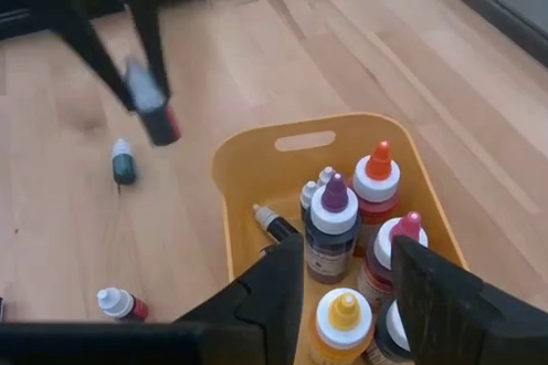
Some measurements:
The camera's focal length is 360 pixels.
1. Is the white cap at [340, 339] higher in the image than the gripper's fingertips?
no
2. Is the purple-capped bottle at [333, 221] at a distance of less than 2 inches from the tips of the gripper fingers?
no
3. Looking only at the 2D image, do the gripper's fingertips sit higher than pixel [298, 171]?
no
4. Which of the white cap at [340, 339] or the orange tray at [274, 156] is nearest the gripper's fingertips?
the white cap
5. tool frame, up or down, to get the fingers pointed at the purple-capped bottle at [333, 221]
down
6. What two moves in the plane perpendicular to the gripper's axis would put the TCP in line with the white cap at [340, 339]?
right: 0.1 inches / down: 2.6 inches
